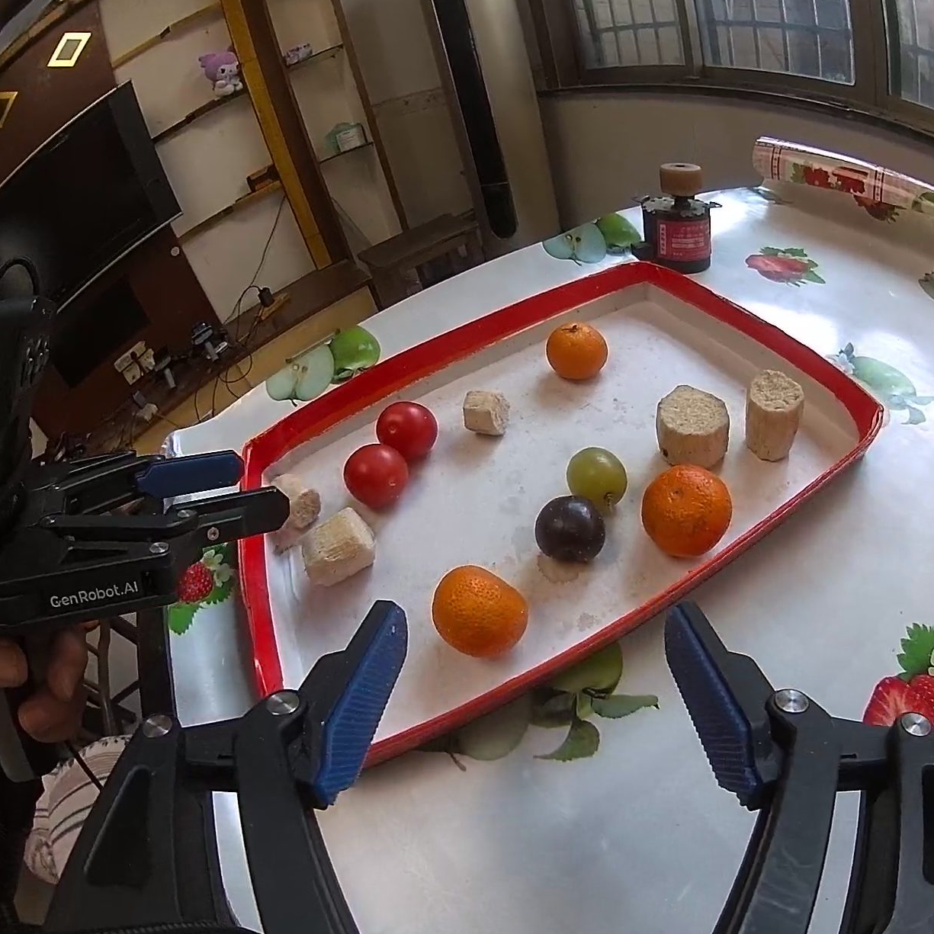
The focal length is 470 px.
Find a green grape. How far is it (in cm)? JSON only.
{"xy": [598, 474], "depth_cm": 19.4}
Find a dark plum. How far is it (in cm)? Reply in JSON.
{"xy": [569, 530], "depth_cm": 17.9}
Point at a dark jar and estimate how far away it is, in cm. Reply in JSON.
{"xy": [678, 225], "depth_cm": 31.5}
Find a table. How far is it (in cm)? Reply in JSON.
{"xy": [903, 495], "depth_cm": 17.9}
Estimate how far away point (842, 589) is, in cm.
16.1
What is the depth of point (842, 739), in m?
0.060
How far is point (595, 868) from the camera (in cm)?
11.6
